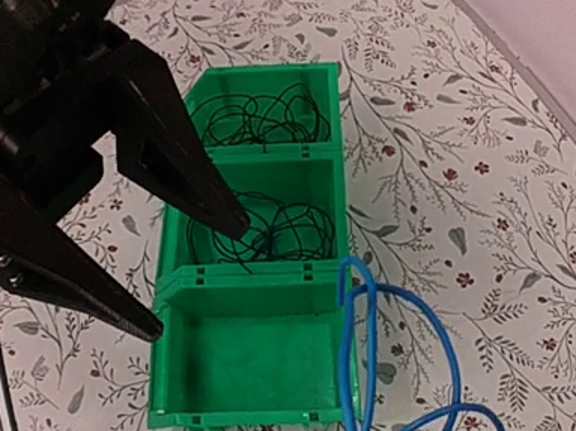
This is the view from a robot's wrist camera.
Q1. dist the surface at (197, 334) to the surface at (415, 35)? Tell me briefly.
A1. As the crow flies, the surface at (197, 334) to the surface at (415, 35) is 19.1 in.

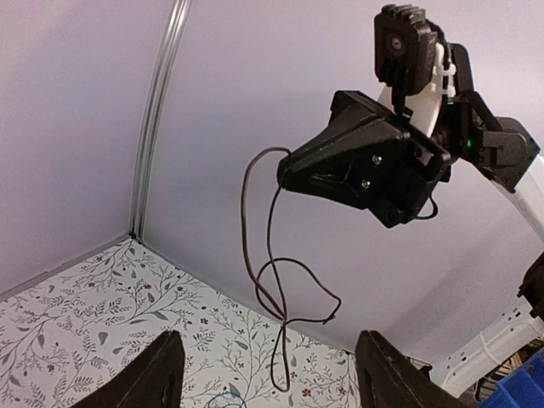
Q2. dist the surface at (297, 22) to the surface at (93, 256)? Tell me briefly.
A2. As the crow flies, the surface at (297, 22) to the surface at (93, 256) is 27.0 in.

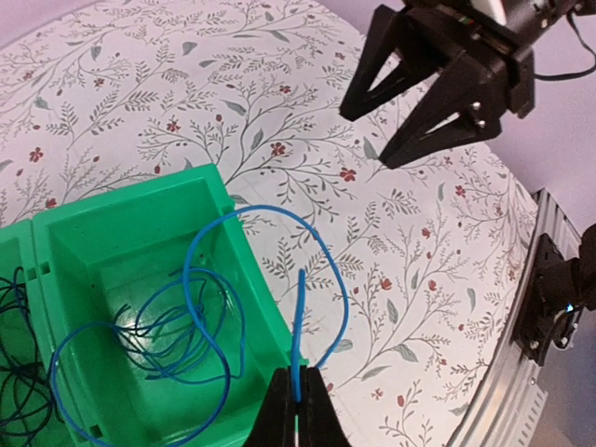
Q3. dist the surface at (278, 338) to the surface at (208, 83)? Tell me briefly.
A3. As the crow flies, the surface at (278, 338) to the surface at (208, 83) is 11.0 in.

